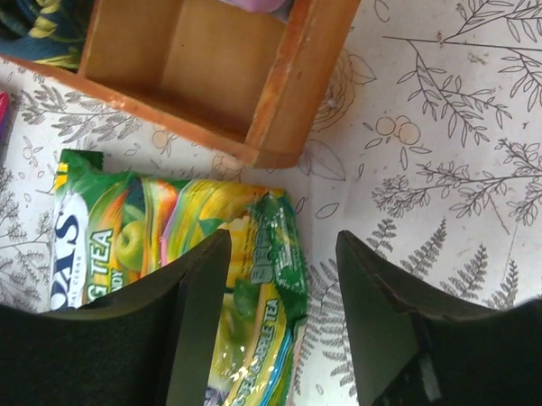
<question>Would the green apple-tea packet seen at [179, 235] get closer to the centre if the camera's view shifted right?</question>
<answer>no</answer>
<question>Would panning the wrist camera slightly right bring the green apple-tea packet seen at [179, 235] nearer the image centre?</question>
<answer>no</answer>
